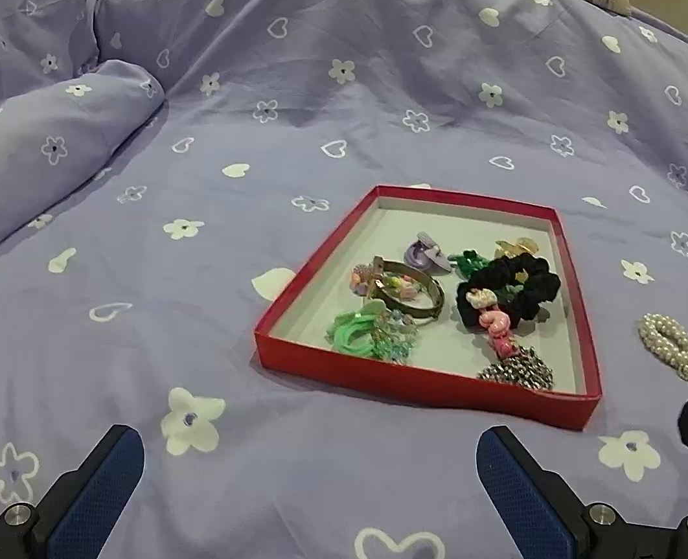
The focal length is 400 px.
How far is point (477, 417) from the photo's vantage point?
197mm

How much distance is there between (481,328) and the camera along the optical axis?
0.916 ft

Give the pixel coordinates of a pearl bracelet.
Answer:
(672, 342)

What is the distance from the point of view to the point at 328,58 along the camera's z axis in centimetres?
57.6

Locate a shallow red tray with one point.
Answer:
[418, 387]

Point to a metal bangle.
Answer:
[409, 293]

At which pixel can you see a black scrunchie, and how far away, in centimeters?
(514, 284), 29.6 centimeters

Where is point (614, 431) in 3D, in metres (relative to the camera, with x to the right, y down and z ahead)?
(0.160, 0.083, 0.182)

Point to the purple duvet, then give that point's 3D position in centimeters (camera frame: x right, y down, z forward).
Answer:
(4, 149), at (-44.2, -19.0, 37.0)

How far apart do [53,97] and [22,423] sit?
20.77 inches

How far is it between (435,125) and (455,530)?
0.573 m

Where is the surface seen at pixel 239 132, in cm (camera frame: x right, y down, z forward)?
(-16.2, -23.7, 59.4)

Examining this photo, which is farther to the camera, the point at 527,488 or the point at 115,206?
the point at 115,206

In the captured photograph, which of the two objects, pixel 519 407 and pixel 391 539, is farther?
pixel 519 407

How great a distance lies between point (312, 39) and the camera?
0.568m

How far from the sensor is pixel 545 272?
0.285m

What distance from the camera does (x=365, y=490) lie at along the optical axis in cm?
15.9

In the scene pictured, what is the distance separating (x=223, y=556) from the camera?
0.139 meters

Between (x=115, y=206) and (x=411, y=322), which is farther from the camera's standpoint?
(x=115, y=206)

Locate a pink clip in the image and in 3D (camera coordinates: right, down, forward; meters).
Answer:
(497,333), at (0.101, 0.034, 0.248)

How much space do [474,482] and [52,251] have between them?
456mm

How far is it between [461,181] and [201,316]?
0.375 m

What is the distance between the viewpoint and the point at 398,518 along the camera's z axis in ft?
0.465
